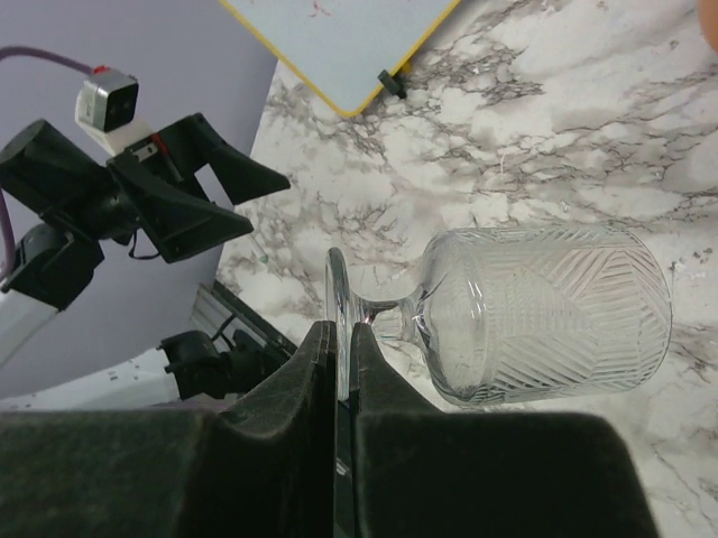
Q1. What's the range from the camera to the spot at 84,203?
A1. 41.1cm

Q2. Say the depth of the spot at 359,226.
A2. 58.0cm

Q3. is the spot at 221,38 more distant from the lens than the spot at 560,390
A3. Yes

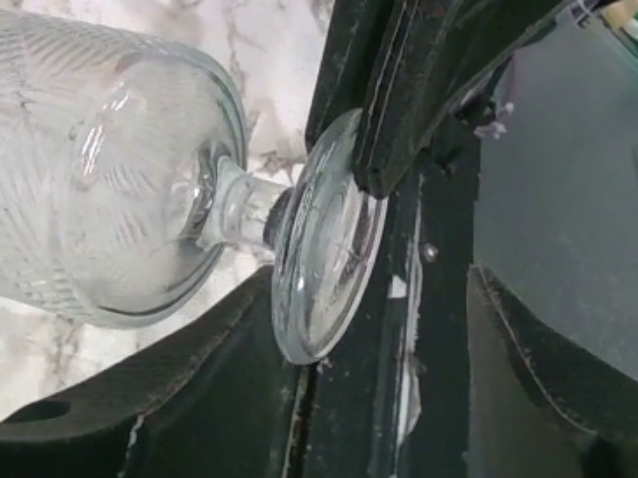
Q4. What's the range from the camera to the spot at 242,58?
A4. 44.0cm

Q5. Say the depth of the spot at 393,293.
A5. 45.5cm

Q6. is the spot at 453,291 more distant from the lens than the spot at 198,303
A6. Yes

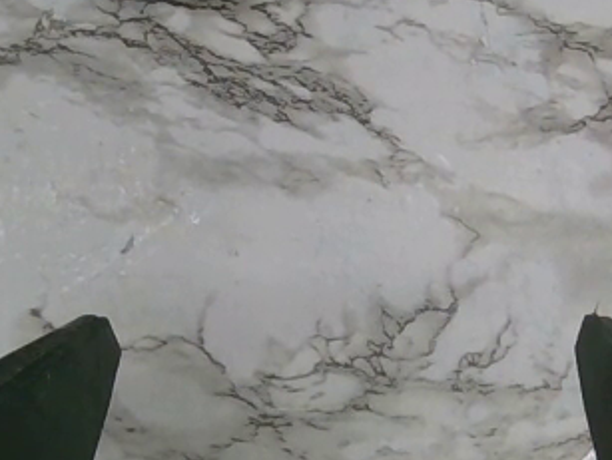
Q7. What's the range from the camera to the spot at 130,120?
A7. 27.1cm

Q8. Say the depth of the spot at 469,150.
A8. 29.8cm

